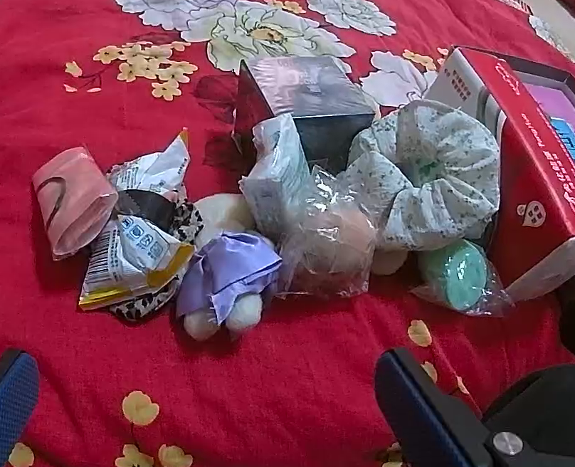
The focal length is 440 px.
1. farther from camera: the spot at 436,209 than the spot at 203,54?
No.
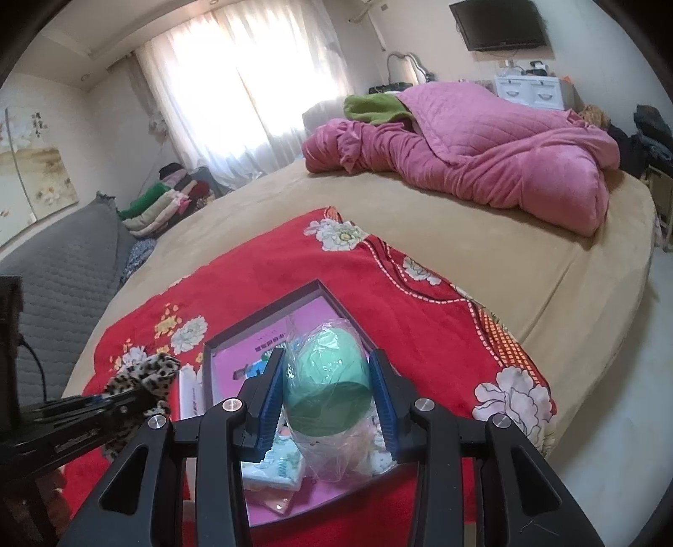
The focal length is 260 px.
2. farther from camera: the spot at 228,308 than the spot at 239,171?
No.
